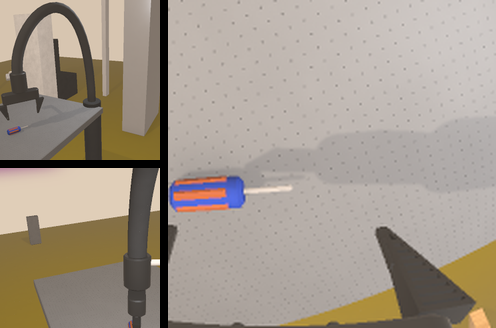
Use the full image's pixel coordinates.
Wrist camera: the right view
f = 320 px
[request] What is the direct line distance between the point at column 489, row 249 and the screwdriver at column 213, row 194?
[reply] Best guess: 67.8in.
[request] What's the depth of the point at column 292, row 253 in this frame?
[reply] 10.1in.
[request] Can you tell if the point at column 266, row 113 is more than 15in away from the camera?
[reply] No.
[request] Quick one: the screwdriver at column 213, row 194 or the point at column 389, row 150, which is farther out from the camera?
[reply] My answer is the point at column 389, row 150.
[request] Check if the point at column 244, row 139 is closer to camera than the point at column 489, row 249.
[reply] Yes.
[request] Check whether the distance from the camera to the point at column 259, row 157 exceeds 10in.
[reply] No.
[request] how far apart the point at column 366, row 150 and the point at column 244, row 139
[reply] Straight line: 3.2in.
